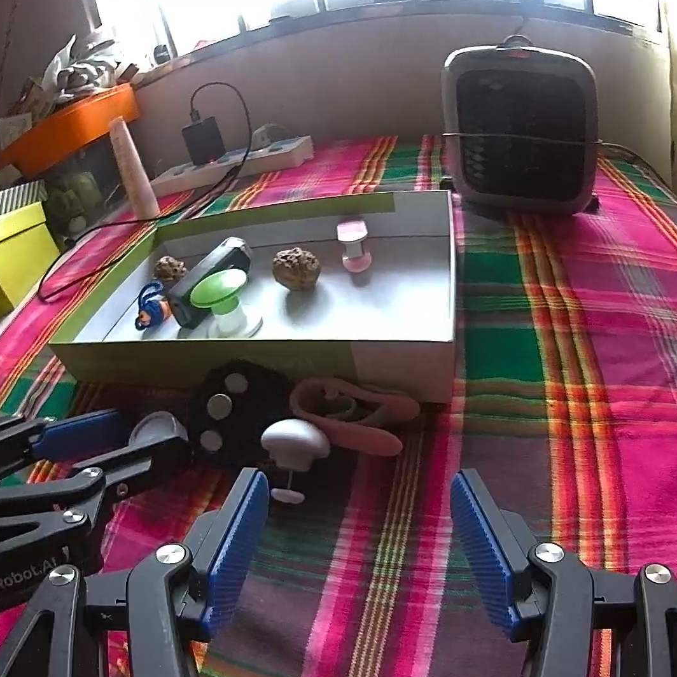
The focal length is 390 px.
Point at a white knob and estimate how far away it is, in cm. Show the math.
Location: (293, 443)
Edges: (279, 421), (311, 464)
Size in pixels = √((311 − 279)² + (464 − 421)²) = 54 px
Actual size ≈ 2.0 cm
Distance from the camera = focal length × actual size ÷ size in pixels = 390 × 2.0 ÷ 54 = 14.4 cm
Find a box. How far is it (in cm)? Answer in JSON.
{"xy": [381, 326], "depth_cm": 20.3}
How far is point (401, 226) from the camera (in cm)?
25.7
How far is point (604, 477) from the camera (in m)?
0.13
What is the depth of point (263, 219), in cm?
27.1
